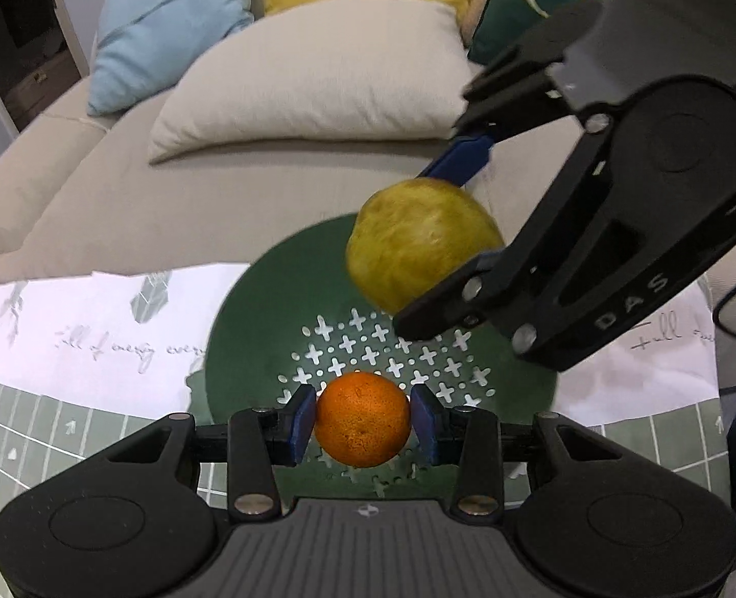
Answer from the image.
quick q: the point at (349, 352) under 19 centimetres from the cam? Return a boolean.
false
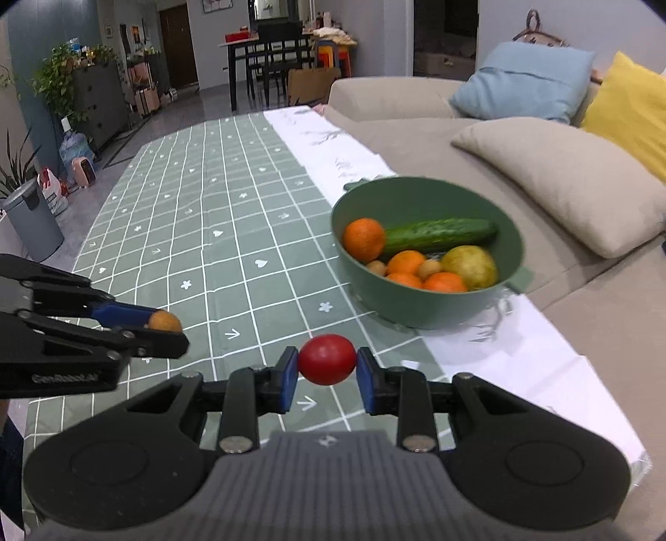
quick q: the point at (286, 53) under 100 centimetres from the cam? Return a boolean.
false
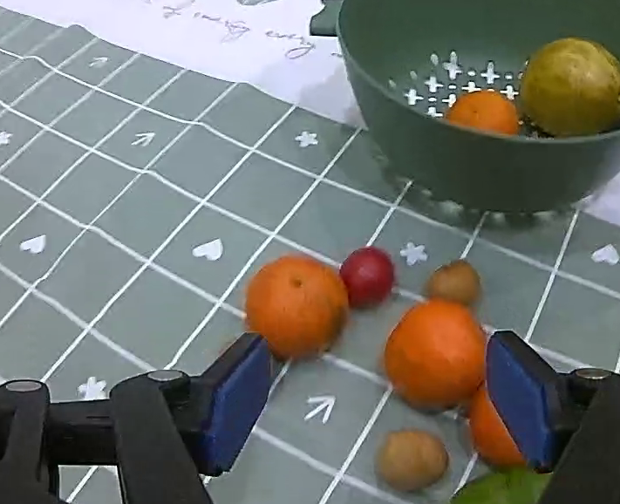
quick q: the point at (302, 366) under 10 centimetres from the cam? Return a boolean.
false
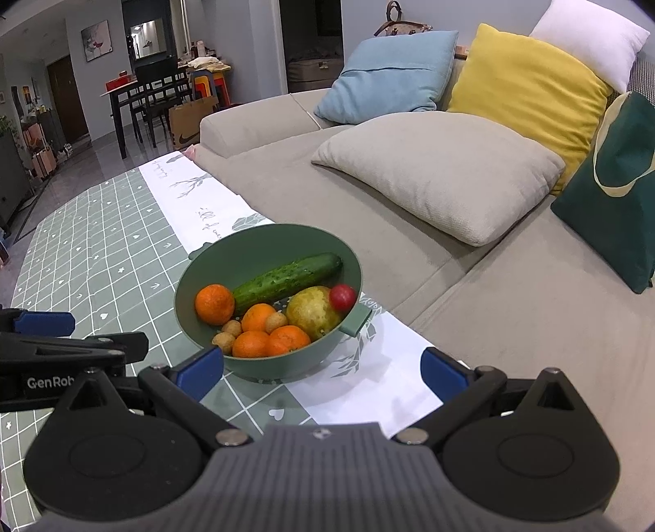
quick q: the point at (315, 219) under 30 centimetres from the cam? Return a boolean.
false
